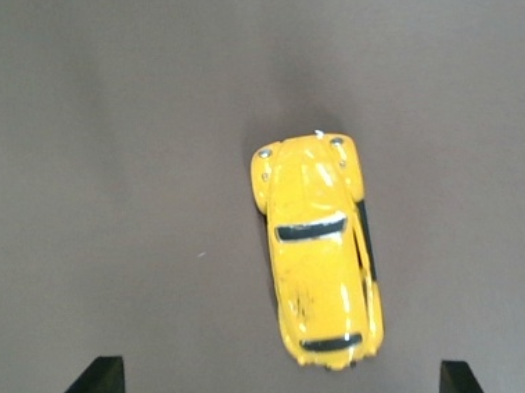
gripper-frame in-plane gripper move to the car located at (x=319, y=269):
right by 10 mm / up by 16 mm
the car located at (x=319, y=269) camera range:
216 mm
